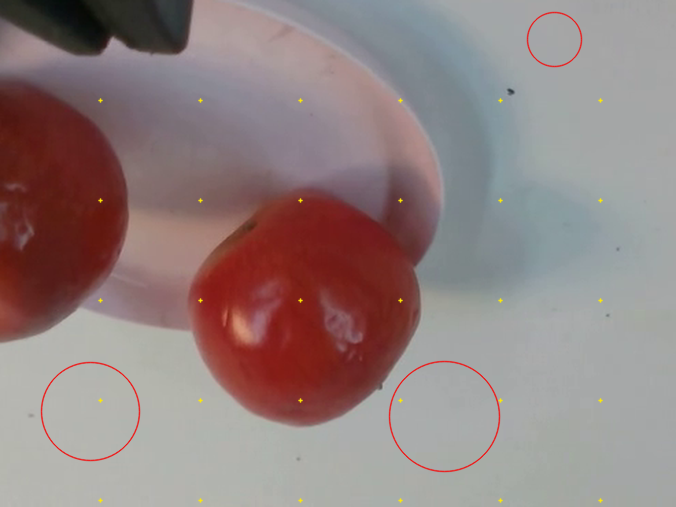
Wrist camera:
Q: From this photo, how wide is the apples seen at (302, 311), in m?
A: 0.077 meters.
